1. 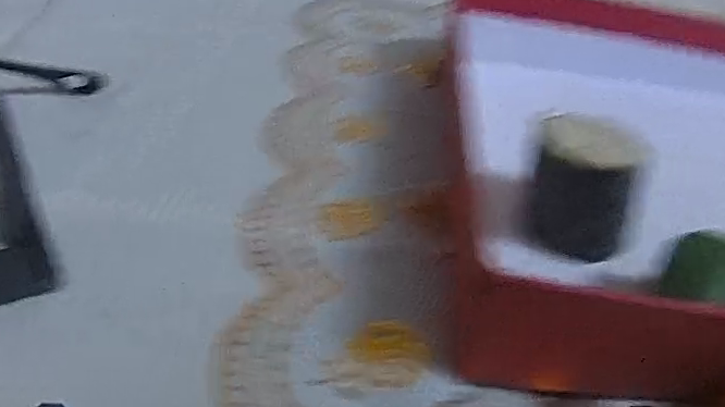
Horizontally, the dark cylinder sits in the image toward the right.
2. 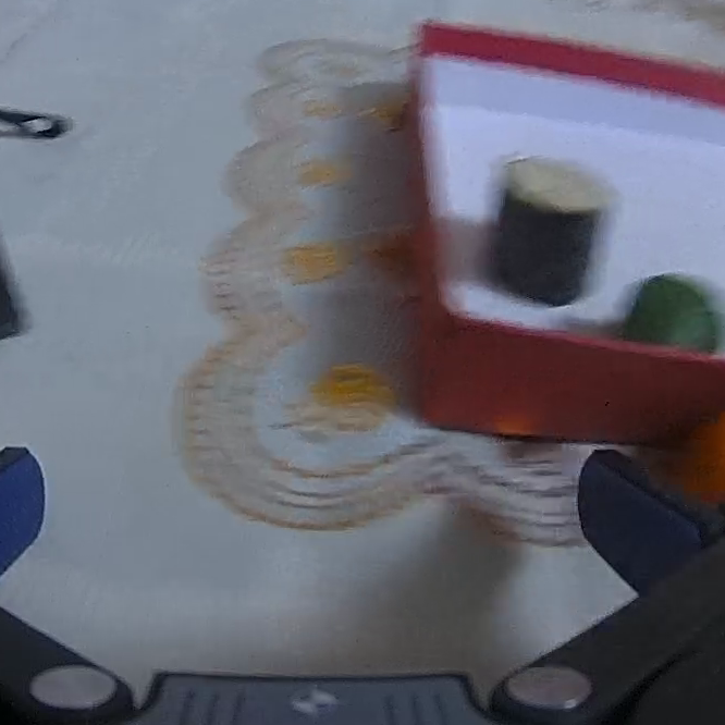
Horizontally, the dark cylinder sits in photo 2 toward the right.
